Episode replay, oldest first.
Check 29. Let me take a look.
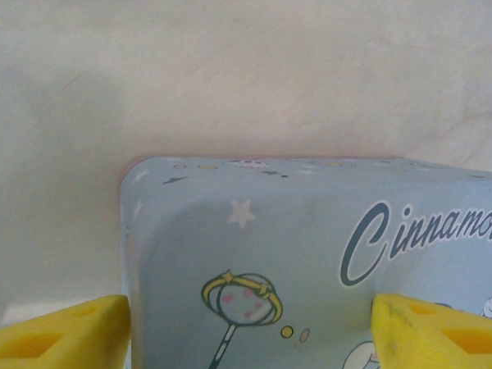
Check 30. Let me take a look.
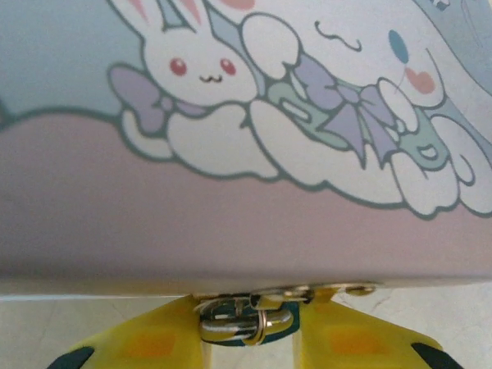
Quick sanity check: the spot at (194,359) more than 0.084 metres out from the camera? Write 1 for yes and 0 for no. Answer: 0
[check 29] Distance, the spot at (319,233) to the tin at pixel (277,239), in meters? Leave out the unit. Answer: 0.012
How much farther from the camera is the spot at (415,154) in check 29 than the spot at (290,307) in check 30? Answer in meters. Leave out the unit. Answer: 0.115
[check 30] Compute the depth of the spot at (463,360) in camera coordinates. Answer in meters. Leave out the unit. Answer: 0.196
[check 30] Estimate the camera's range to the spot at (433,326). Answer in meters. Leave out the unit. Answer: 0.189
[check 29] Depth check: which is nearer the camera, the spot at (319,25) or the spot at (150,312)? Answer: spot at (150,312)
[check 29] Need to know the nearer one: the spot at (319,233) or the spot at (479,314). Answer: spot at (319,233)
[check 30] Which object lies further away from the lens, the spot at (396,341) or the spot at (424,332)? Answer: spot at (424,332)
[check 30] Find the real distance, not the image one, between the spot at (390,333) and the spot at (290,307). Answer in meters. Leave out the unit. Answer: 0.024
